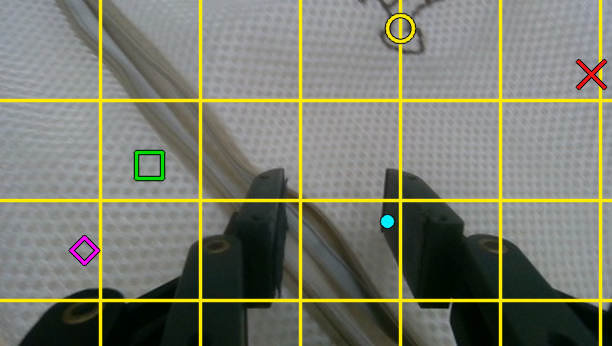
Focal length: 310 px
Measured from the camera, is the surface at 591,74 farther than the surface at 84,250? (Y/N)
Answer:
Y.
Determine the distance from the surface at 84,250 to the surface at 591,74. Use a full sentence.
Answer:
A string stretched from the surface at 84,250 to the surface at 591,74 would measure 23.7cm.
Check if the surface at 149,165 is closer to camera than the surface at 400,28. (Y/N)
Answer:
Y.
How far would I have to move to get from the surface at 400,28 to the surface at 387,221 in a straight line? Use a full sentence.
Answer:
As the crow flies, the surface at 400,28 to the surface at 387,221 is 11.8cm.
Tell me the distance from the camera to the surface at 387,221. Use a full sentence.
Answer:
The distance between the lens and the surface at 387,221 is 9.9cm.
